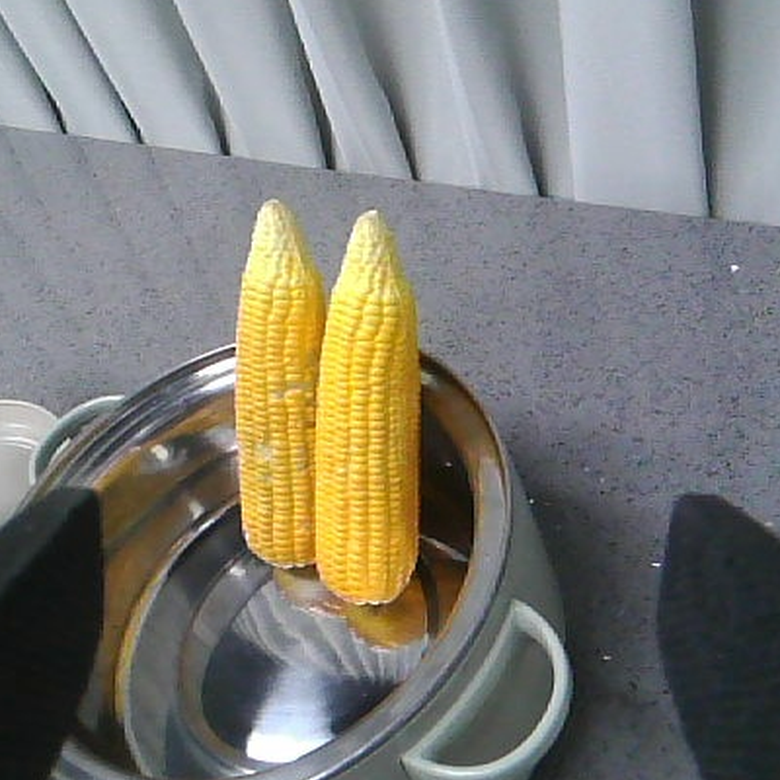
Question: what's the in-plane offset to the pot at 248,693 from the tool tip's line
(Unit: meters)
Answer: left: 0.065 m, down: 0.265 m

